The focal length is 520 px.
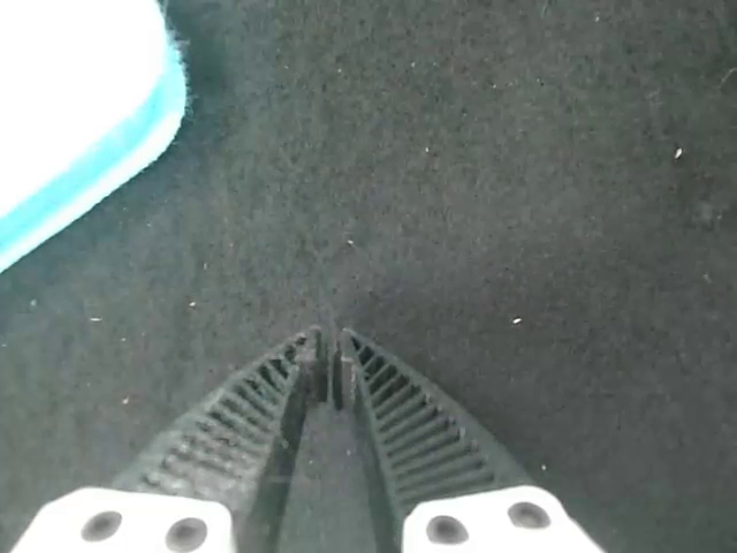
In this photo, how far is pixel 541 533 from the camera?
0.244ft

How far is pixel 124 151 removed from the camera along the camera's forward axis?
0.148 meters

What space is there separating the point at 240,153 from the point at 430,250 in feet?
0.195

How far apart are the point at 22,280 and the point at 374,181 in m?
0.105

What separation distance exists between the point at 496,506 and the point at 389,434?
0.024 metres

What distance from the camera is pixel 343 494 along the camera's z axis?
5.40 inches

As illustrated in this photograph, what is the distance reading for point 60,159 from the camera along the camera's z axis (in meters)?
0.150

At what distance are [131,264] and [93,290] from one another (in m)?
0.013

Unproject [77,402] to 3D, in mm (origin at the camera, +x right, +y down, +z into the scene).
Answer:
(-80, 38, 148)

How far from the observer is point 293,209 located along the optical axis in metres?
0.145

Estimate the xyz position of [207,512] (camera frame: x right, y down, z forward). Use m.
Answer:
(-0.021, 0.034, 0.073)

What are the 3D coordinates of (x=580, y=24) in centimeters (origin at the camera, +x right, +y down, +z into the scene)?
(5.8, -6.5, 13.9)

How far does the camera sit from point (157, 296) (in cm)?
14.7

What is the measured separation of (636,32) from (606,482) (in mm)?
116

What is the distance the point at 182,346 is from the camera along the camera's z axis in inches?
5.73

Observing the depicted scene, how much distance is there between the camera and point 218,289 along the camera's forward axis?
14.5cm

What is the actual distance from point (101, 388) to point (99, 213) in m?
0.049

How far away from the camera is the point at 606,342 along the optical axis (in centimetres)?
13.4
